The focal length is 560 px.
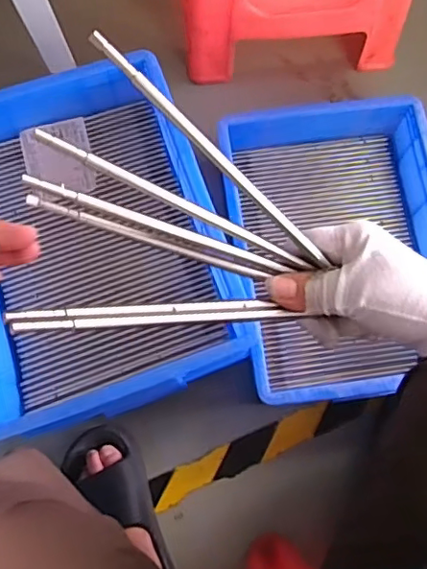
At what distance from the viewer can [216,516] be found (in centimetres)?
77.4

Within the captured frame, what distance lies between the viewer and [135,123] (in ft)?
2.53

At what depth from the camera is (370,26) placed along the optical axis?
2.694 ft

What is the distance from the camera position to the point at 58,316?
282 millimetres

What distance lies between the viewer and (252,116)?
31.43 inches

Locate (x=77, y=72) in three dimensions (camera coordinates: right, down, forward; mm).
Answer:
(-174, -272, 706)

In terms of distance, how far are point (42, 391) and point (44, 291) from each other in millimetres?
123

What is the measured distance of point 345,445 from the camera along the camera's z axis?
0.79 meters

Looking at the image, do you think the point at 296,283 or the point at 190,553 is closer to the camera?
the point at 296,283

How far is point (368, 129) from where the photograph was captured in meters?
0.84

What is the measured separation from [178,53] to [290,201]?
1.027ft

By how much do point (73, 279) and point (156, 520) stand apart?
33.3cm

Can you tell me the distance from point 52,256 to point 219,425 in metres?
0.32

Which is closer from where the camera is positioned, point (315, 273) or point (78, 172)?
point (315, 273)

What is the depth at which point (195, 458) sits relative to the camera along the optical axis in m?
0.80

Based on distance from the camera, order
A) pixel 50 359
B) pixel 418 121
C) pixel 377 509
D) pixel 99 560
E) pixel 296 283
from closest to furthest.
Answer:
pixel 296 283
pixel 99 560
pixel 377 509
pixel 50 359
pixel 418 121

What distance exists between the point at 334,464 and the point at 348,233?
0.52m

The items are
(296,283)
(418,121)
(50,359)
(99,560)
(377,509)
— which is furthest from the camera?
(418,121)

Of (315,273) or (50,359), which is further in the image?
(50,359)

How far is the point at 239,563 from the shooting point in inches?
29.80

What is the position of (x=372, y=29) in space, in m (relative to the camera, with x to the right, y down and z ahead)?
(0.245, -0.392, 0.826)

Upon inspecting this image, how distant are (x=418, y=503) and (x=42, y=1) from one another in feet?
2.28

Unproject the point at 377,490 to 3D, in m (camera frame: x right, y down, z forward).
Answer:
(0.137, 0.170, 0.482)
